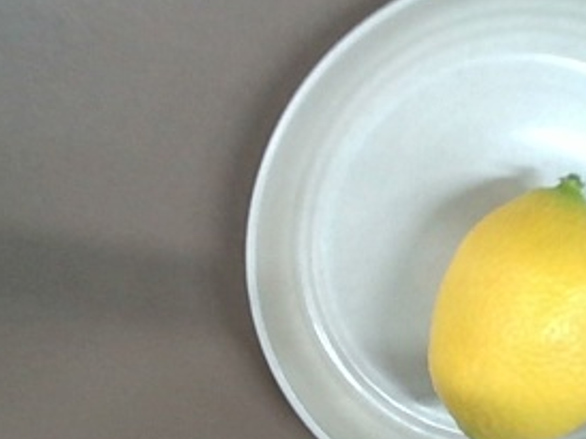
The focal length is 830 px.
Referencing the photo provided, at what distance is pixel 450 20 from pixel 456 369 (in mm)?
115

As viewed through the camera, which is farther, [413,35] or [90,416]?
[90,416]

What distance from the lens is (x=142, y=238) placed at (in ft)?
1.006

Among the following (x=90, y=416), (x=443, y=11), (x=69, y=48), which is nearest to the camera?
(x=443, y=11)

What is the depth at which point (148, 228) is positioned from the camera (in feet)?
1.003

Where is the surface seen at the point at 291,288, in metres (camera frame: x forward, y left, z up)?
(0.292, 0.000, -0.024)

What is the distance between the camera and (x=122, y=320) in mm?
312

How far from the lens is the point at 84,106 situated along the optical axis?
0.299m

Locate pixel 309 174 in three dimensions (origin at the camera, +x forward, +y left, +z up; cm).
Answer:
(28.6, -0.6, 1.5)

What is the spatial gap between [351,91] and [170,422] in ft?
0.465

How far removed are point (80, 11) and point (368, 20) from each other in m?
0.100

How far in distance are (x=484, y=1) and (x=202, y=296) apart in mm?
145

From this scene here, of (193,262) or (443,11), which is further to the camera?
(193,262)

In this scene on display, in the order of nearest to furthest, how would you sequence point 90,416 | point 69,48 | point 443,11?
point 443,11, point 69,48, point 90,416

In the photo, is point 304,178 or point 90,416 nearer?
point 304,178

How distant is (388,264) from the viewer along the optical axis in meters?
0.299

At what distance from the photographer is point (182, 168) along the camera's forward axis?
30.2 cm

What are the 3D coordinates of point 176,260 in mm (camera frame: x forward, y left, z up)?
(308, 41, -15)

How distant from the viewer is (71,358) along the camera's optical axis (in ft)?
1.035

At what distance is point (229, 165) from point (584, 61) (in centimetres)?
13.1

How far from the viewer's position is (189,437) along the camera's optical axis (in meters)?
0.320

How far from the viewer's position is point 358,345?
0.992ft
